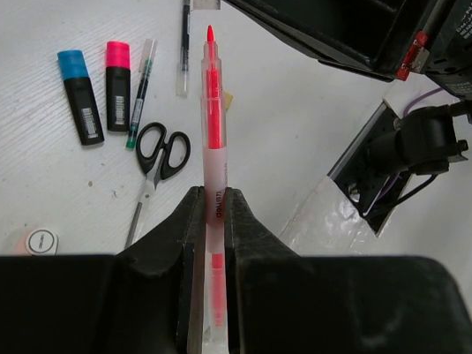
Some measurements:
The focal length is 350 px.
Prompt: In terms of depth, which comes first from the camera: the red pen or the scissors?
Response: red pen

Prompt: How wide is the blue-capped highlighter, for grasping purposes? (Unit: millimeters) No need to be exact. Leave out the unit.
Response: 25

Prompt: Please tell me how long the blue-capped highlighter is. (Unit: millimeters) No need to be exact. Leave out the unit.
Response: 105

